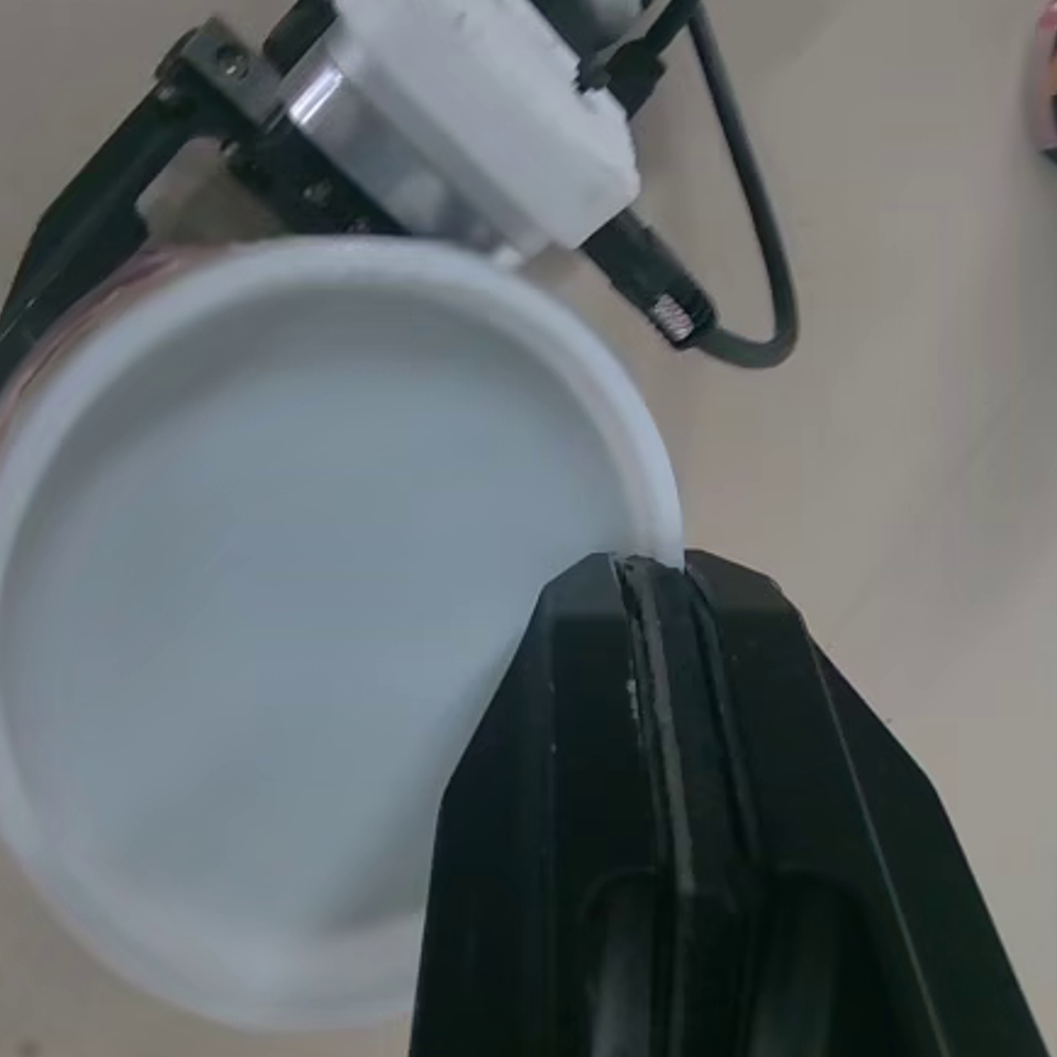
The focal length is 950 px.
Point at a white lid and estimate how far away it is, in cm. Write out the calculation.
Position in the image: (283, 510)
Endpoints: (78, 933), (485, 263)
Size in pixels = √((485 - 78)² + (933 - 263)²) = 784 px
Actual size ≈ 6.9 cm
Distance from the camera = focal length · actual size / size in pixels = 950 · 6.9 / 784 = 8.4 cm
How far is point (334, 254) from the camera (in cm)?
8.0
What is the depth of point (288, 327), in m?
0.084
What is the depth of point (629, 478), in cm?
9.5
